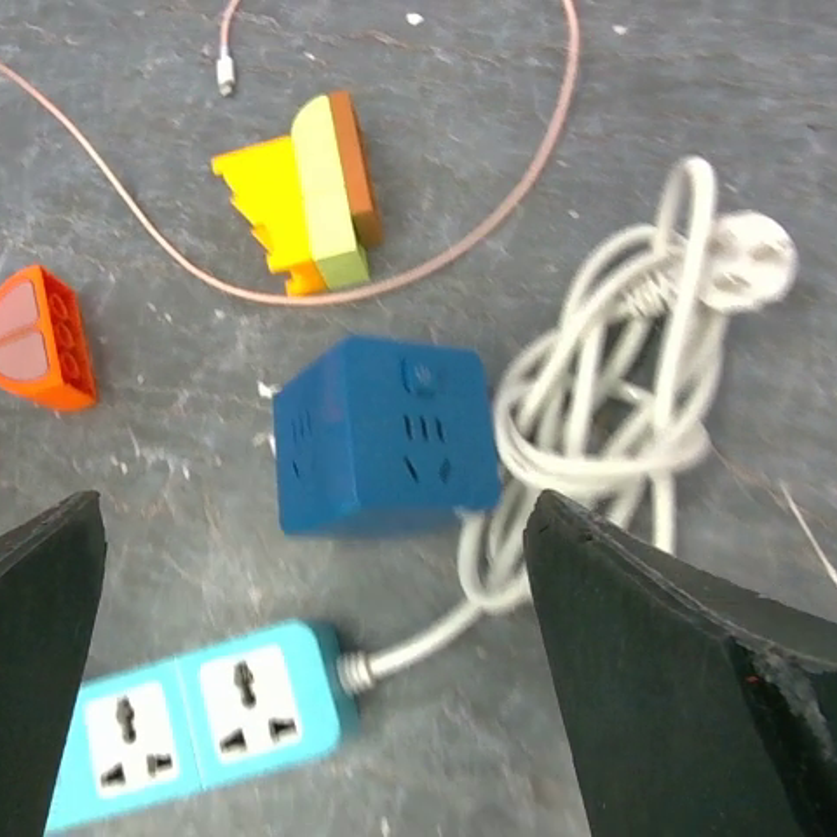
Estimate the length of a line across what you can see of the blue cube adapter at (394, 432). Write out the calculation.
Real span ~ 7.8 cm
Edge pixels: (274, 441), (490, 426)
Apparent span = sqrt((490 - 274)**2 + (441 - 426)**2) = 217 px
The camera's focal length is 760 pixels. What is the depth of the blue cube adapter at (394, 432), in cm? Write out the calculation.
Distance = focal length * real span / apparent span = 760 * 7.8 / 217 = 27.3 cm
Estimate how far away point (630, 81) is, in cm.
33.8
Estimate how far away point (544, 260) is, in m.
0.325
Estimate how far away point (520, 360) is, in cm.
30.1
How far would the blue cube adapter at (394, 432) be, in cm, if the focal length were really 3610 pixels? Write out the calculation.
Distance = focal length * real span / apparent span = 3610 * 7.8 / 217 = 129.8 cm
